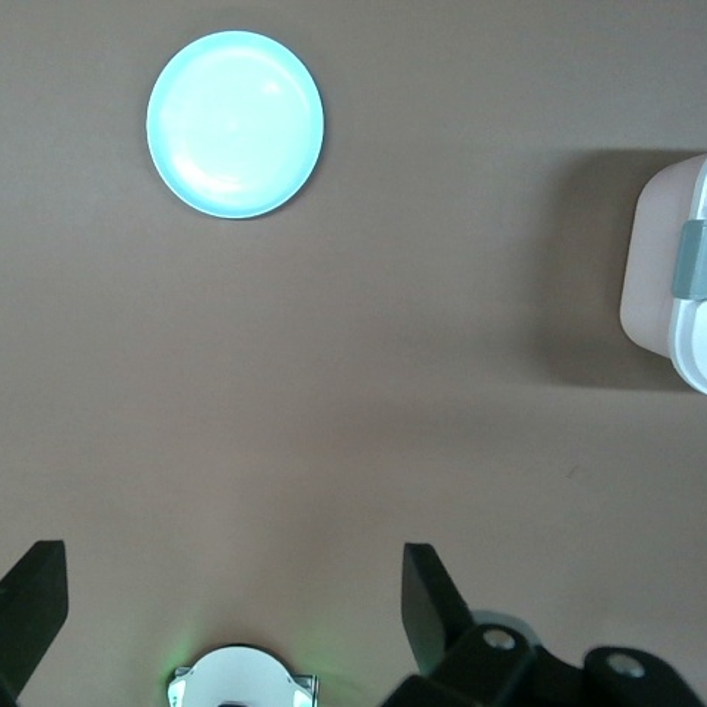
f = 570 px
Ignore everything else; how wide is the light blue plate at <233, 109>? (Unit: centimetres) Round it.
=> 19 cm.
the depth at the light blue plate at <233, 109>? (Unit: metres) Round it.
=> 0.60 m.
